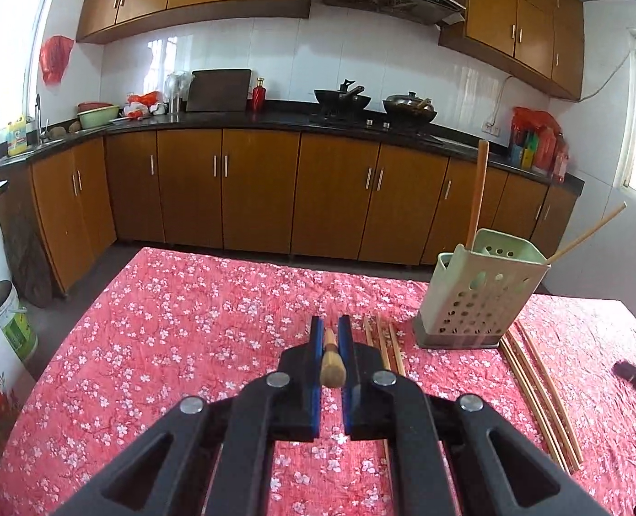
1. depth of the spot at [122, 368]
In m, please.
Around 0.232 meters.
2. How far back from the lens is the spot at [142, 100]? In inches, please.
Looks like 56.7 inches.
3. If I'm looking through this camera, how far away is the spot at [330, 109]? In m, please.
Close to 1.384 meters.
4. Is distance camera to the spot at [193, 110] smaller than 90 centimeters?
No.
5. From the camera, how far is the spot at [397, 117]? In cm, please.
Somewhere near 140.0 centimeters.
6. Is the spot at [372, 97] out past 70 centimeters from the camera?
Yes.
